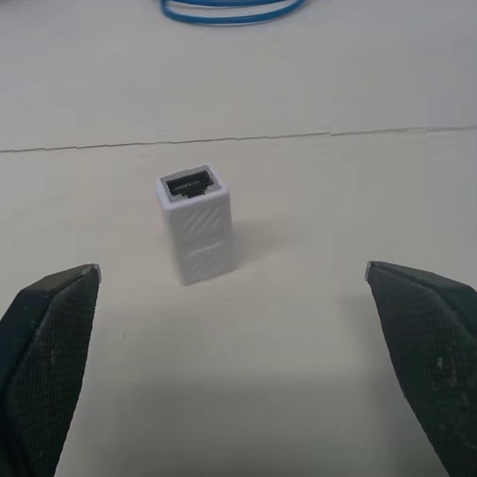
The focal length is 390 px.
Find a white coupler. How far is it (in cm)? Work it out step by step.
Location: (193, 226)
Edges: (170, 232), (231, 214)
Size in the image = √((231 - 170)² + (232 - 214)²) = 64 px
True size ≈ 2.0 cm
Depth = focal length × true size / size in the image = 390 × 2.0 / 64 = 12.2 cm
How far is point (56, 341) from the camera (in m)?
0.072
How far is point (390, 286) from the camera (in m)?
0.089
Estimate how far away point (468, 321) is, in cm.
6.6
